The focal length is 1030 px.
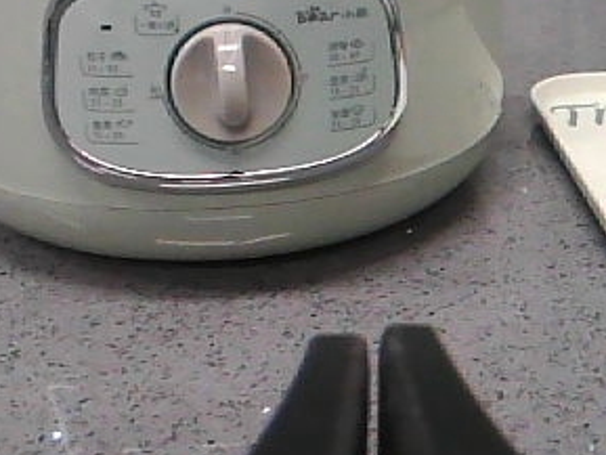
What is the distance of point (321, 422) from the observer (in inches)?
3.74

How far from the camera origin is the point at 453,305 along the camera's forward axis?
369mm

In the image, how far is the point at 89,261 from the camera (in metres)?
0.41

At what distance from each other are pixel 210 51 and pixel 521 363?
0.462 feet

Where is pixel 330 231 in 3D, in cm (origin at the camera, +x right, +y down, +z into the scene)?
(1.0, 0.1, 37.8)

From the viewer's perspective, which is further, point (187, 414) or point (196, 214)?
point (196, 214)

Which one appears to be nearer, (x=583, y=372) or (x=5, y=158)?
(x=583, y=372)

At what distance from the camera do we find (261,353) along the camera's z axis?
13.68 inches

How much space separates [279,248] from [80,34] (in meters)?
0.10

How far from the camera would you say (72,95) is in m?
0.34

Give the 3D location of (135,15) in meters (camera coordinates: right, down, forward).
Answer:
(-0.053, -0.067, 0.326)

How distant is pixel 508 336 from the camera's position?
0.35m

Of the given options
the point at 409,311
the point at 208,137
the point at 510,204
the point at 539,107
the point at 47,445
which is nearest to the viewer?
the point at 47,445

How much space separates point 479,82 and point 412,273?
8.0 centimetres

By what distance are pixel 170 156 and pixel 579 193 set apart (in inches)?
7.69

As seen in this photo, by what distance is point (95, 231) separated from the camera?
370 mm

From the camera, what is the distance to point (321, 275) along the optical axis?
39.1 cm

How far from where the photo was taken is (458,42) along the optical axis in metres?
0.38

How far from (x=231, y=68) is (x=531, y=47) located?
1.240ft

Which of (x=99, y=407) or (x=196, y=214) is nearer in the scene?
(x=99, y=407)

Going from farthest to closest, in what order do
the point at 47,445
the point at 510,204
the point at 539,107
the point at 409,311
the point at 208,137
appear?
the point at 539,107
the point at 510,204
the point at 409,311
the point at 208,137
the point at 47,445

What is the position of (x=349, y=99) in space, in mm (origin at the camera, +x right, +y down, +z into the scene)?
(15, -43, 347)

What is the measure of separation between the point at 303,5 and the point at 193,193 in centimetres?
7.4
